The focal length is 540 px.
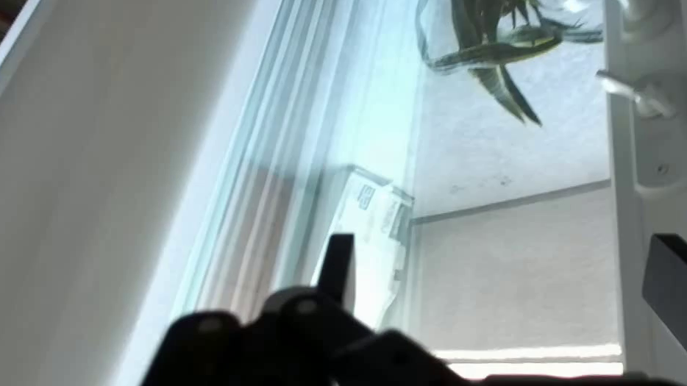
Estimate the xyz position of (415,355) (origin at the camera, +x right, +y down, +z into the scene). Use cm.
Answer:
(1.2, 2.8, 9.2)

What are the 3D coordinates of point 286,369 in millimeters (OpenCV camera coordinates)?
(-12, 37, 116)

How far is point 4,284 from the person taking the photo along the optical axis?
0.462 meters

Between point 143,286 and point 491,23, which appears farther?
point 491,23

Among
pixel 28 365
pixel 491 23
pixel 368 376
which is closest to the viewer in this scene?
pixel 368 376

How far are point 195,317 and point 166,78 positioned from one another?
19.21 inches

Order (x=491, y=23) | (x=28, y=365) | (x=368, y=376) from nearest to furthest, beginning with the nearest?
(x=368, y=376), (x=28, y=365), (x=491, y=23)

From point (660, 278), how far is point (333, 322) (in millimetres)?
97

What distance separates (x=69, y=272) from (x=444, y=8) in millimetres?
1029

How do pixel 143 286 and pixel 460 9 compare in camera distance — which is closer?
pixel 143 286

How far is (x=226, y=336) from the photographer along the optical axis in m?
0.107

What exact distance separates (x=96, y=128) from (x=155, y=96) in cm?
6.1

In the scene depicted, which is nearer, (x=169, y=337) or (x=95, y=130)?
(x=169, y=337)

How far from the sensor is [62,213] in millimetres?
490

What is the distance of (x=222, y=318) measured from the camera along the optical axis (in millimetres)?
113

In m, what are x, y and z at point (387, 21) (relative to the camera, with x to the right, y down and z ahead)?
(0.105, -0.404, 1.269)

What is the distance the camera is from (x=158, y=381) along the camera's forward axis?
0.315 ft

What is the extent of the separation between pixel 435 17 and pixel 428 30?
3.8cm

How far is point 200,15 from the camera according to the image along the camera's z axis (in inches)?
23.22

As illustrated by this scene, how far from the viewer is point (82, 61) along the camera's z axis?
21.29 inches

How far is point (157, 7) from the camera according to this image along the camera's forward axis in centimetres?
58.3

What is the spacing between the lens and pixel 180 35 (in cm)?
57.6
